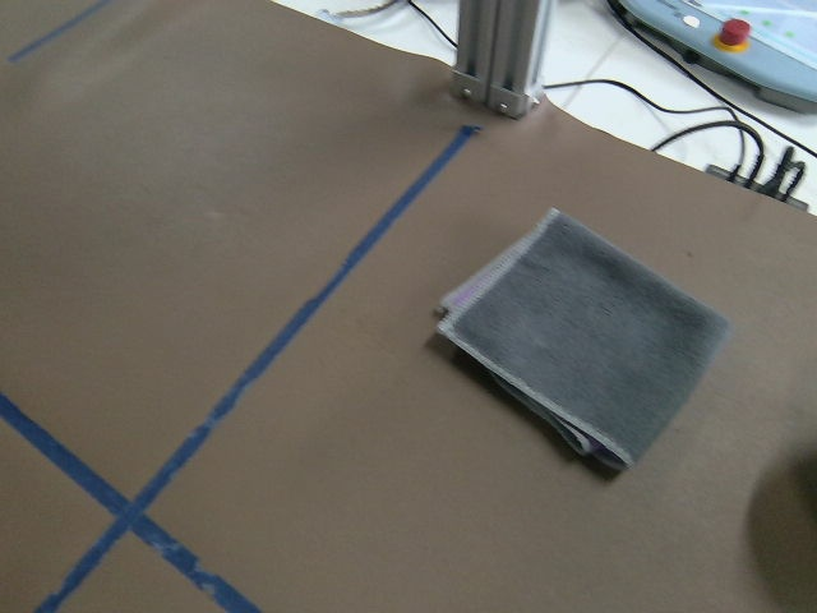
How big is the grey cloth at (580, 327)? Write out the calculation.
True span: about 13.7 cm
Edges: (496, 260), (679, 407)
Apparent span = sqrt((679 - 496)^2 + (407 - 260)^2) = 235 px
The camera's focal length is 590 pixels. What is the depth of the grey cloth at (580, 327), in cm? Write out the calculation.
Distance from the camera = focal length * true span / apparent span = 590 * 13.7 / 235 = 34.4 cm
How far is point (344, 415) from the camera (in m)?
0.340
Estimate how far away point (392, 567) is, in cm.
29.6
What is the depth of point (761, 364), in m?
0.348
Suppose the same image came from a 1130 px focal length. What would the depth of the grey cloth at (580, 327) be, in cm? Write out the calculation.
Distance from the camera = focal length * true span / apparent span = 1130 * 13.7 / 235 = 65.9 cm
